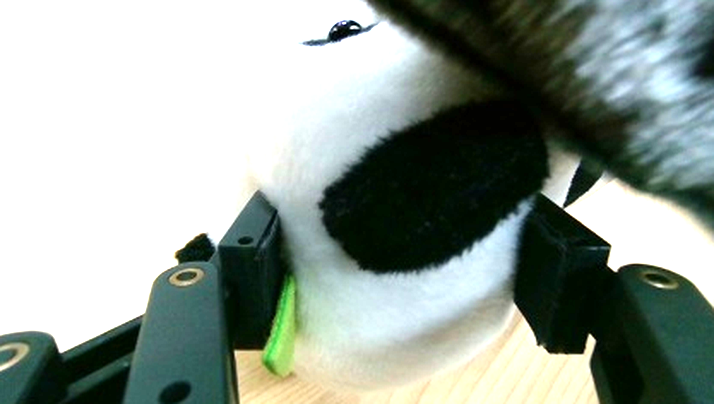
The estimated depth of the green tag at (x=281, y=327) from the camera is 8 cm.
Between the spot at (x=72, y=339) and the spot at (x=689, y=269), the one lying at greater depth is the spot at (x=689, y=269).
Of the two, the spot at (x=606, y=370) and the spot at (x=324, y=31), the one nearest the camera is the spot at (x=606, y=370).
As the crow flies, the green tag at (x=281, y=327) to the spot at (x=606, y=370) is 6 cm.
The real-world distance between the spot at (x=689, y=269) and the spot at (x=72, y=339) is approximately 39 cm.
